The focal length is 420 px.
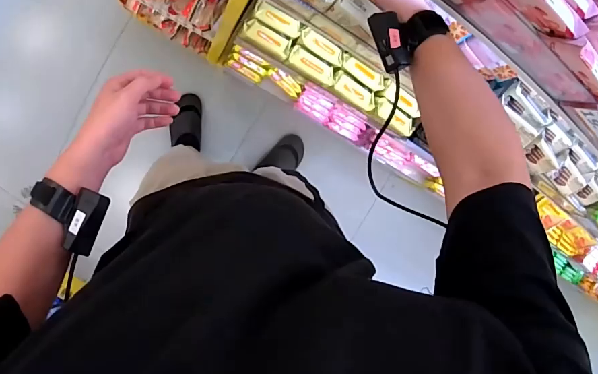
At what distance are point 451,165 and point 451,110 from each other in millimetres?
60

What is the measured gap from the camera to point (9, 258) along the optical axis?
351 mm

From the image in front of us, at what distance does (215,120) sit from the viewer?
152.1 centimetres

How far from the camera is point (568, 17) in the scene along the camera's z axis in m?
0.332

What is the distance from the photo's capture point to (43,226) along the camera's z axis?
0.376 metres

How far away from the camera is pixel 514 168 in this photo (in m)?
0.382

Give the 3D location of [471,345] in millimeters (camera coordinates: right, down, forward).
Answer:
(108, 101, 230)

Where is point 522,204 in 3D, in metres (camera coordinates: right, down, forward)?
(0.205, 0.022, 0.341)

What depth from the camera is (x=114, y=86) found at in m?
0.454

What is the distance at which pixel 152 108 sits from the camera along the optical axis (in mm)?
527

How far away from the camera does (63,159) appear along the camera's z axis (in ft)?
1.319

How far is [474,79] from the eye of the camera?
0.417m

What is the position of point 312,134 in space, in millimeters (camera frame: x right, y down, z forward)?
(54, -206, 1612)
